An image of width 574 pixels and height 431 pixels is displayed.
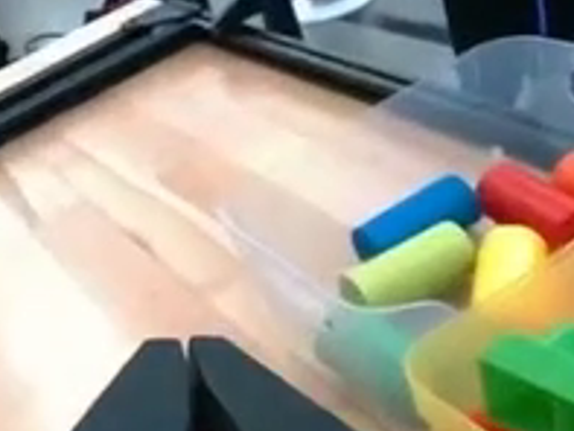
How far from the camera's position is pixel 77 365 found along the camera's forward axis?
1.658 feet

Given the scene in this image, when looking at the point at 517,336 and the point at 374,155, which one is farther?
the point at 374,155

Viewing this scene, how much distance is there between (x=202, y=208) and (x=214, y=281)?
87 millimetres

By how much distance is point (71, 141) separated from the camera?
2.557ft

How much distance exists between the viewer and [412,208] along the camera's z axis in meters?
0.507

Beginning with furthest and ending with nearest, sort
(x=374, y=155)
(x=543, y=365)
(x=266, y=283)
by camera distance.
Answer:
(x=374, y=155) → (x=266, y=283) → (x=543, y=365)

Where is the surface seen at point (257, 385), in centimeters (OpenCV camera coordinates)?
(-0.3, 1.6, 9.2)

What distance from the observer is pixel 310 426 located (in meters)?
0.083

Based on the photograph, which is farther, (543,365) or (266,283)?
(266,283)

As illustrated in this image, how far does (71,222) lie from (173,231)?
0.306 feet

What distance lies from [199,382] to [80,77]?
0.803m

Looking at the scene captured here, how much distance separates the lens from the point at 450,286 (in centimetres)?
47.2

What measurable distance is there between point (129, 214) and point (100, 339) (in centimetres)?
13.7

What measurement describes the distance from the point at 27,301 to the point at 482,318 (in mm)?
307

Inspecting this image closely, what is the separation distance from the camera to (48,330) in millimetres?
541

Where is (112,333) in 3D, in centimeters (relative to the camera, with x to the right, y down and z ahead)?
(-9.8, 6.6, 52.1)

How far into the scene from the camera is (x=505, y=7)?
2.331m

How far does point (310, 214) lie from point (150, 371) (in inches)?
18.93

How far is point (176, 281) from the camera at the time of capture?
55.3cm

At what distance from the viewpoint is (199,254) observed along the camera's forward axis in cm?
56.9

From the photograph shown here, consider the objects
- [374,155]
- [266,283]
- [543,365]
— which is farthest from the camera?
[374,155]

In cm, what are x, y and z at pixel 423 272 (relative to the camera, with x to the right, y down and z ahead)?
(6.1, 2.7, 46.6)
